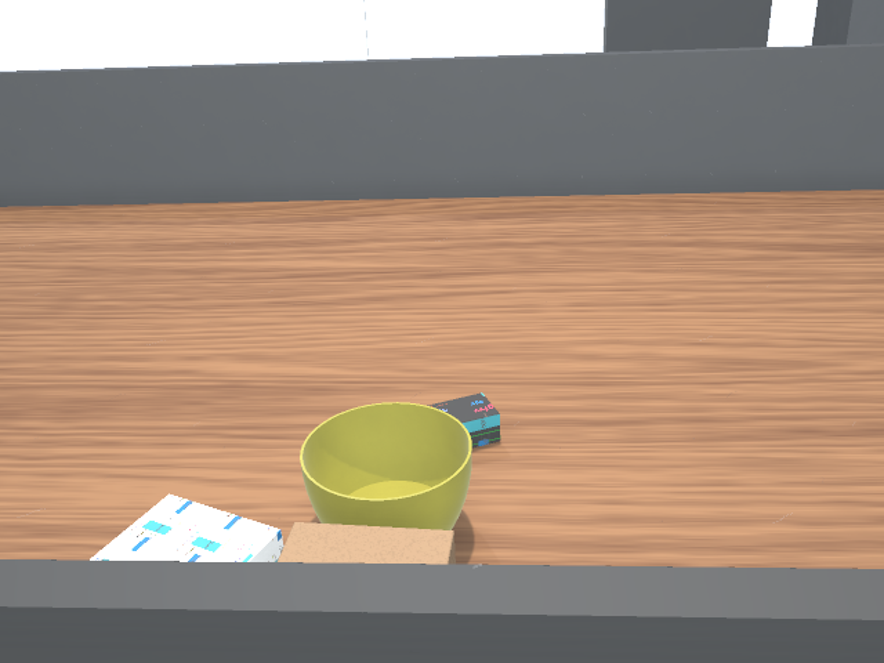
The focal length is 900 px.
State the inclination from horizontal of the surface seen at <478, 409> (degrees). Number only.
0

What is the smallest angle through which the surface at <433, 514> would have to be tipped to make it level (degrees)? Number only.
82

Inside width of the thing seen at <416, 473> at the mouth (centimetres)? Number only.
13.3

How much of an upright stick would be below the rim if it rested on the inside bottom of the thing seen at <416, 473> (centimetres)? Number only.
7.0

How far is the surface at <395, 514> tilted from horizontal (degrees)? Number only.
86

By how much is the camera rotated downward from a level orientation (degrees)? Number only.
27

